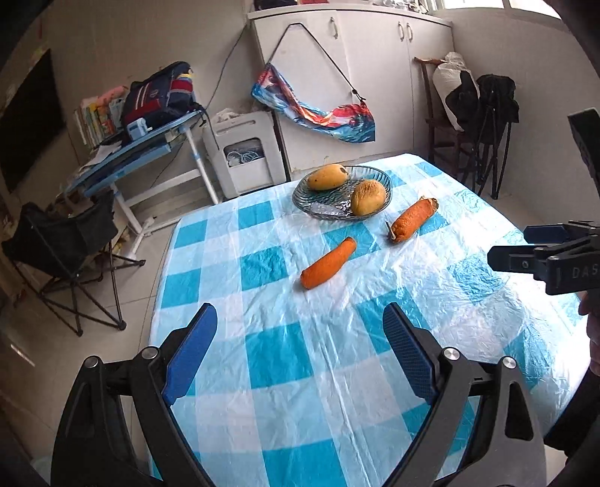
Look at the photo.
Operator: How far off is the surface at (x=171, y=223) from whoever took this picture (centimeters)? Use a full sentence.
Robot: The estimated depth of the surface at (x=171, y=223) from the camera is 124.9 cm.
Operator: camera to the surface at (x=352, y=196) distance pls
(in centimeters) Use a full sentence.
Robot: The surface at (x=352, y=196) is at a depth of 29.4 cm.
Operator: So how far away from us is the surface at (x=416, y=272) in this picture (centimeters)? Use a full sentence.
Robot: The z-distance from the camera to the surface at (x=416, y=272) is 21.5 cm.
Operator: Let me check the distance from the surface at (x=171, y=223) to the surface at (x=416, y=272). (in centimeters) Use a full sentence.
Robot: The straight-line distance between the surface at (x=171, y=223) and the surface at (x=416, y=272) is 136.9 cm.
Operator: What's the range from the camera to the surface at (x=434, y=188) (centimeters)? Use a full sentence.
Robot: From where the picture was taken, the surface at (x=434, y=188) is about 31.0 cm away.
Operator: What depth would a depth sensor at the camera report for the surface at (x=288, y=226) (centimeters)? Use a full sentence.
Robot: The distance between the lens and the surface at (x=288, y=226) is 30.7 cm.
